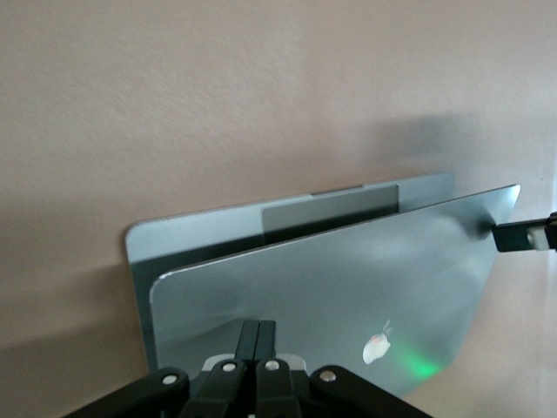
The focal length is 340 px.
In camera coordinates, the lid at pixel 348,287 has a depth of 22.4cm.
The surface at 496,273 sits 41.9cm from the camera.
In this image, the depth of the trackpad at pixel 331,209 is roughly 26.1cm.
